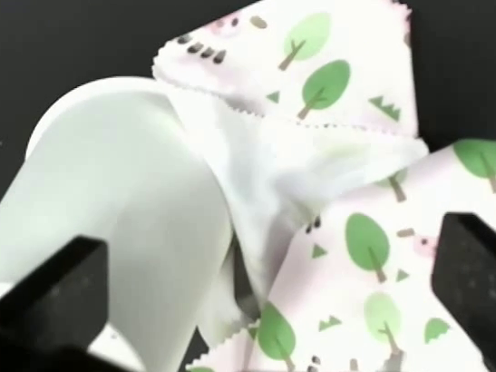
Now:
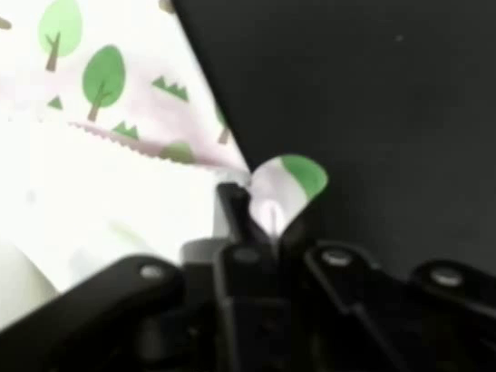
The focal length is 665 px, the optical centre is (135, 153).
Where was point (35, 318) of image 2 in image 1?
on the gripper
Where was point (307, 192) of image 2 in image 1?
moved
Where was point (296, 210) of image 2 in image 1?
moved
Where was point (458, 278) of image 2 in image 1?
on the gripper
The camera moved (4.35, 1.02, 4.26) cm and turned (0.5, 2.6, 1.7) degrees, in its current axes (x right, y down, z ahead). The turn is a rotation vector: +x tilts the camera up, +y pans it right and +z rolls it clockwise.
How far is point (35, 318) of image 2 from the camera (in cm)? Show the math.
Same point in image 1: it moves with the camera, so can't triangulate
Estimated depth ~ 10.7 cm
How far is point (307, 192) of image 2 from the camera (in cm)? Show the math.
Same point in image 1: it moved, so can't triangulate
Estimated depth ~ 16.3 cm
